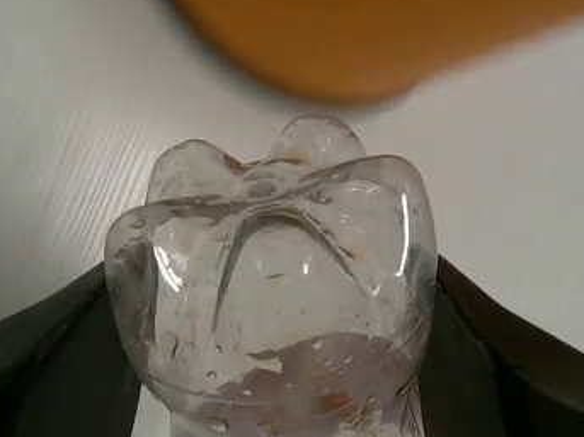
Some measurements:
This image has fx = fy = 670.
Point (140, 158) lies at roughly 34.4 centimetres from the camera.
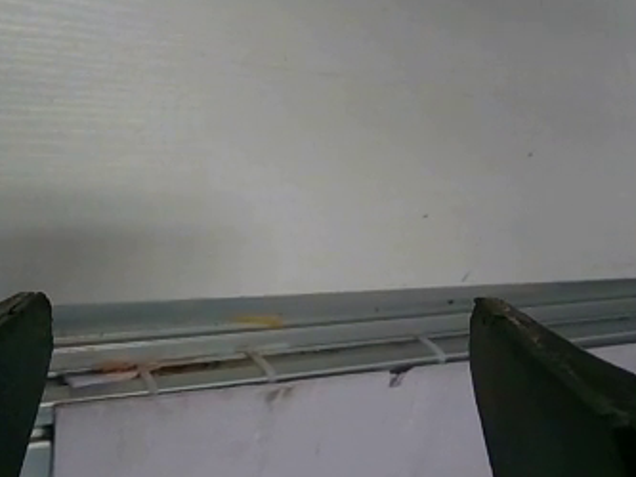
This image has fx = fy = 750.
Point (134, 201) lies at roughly 26.1 centimetres from the camera.
